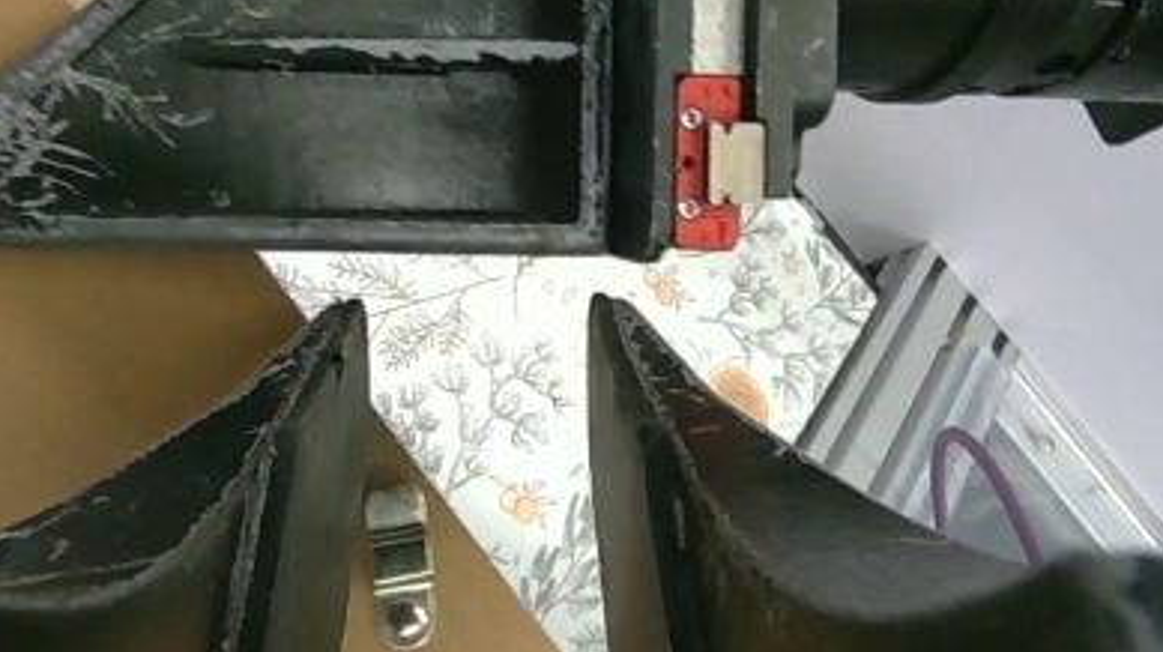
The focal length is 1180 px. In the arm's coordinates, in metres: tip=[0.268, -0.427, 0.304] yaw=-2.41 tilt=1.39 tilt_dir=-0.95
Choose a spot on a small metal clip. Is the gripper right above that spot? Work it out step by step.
Small metal clip: pixel (393, 509)
Going straight down, the gripper lands at: (12, 622)
Offset right in the picture ≈ -0.002 m
Offset up in the picture ≈ -0.019 m, after correcting for the viewing angle (in raw pixels, the point is above the landing spot)
Picture right, in the arm's axes = (cos(yaw), sin(yaw)) = (cos(-2.41), sin(-2.41)) = (-0.744, -0.668)
Picture up, in the arm's axes = (-sin(yaw), cos(yaw)) = (0.668, -0.744)
Move = offset right × picture right + offset up × picture up = -0.002 × (-0.744, -0.668) + (-0.019) × (0.668, -0.744) = (-0.011, 0.015) m
Goal = tip + move = (0.268, -0.427) + (-0.011, 0.015) = (0.257, -0.412) m
Length of the move = √((-0.011)² + 0.015²) = 0.019 m
Lined up (within 0.02 m)? 0.019 < 0.02, so yes
